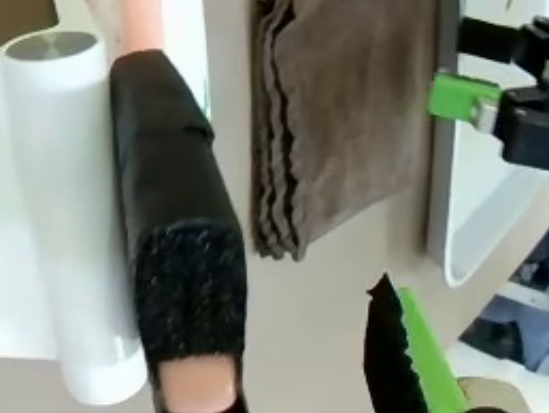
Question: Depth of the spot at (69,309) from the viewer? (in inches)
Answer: 8.0 inches

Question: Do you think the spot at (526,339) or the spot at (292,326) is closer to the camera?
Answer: The spot at (292,326)

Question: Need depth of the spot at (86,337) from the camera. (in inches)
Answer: 8.1 inches

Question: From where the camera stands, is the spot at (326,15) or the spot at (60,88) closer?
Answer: The spot at (60,88)

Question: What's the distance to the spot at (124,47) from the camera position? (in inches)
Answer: 8.3 inches

